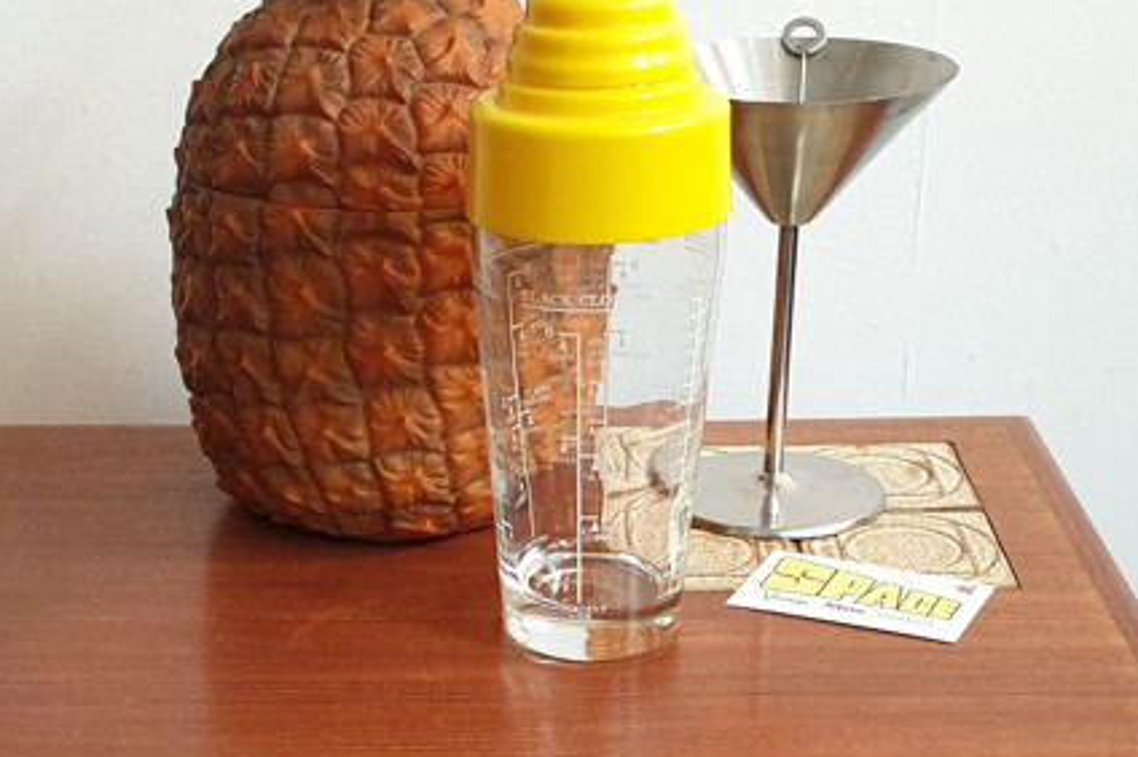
Operator: What distance separates the pineapple ice bucket from the camera?
(A) 236.1 cm
(B) 475.0 cm
(C) 117.4 cm
Robot: (C) 117.4 cm
Operator: What's the distance from my viewpoint to the yellow plastic lid?
(A) 177.7 cm
(B) 476.9 cm
(C) 108.5 cm
(D) 291.1 cm
Robot: (C) 108.5 cm
Operator: Need to know how long the stainless steel martini glass is before moving on.
(A) 33.9 cm
(B) 18.5 cm
Robot: (B) 18.5 cm
